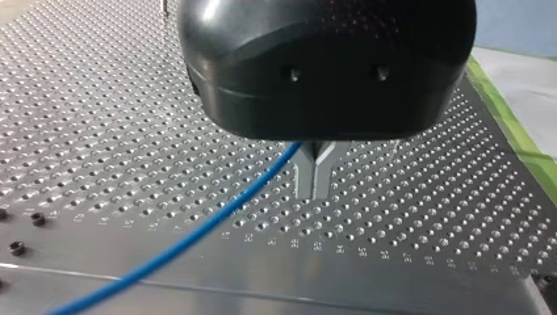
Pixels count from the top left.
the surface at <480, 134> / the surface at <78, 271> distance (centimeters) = 50.7
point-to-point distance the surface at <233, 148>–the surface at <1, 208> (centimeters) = 21.3
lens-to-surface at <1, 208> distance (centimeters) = 32.3
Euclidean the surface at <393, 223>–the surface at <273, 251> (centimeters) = 12.4
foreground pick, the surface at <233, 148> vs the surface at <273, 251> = surface at <273, 251>
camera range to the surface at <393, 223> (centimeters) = 38.1
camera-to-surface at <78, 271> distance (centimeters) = 28.9
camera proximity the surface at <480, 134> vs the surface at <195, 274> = surface at <195, 274>
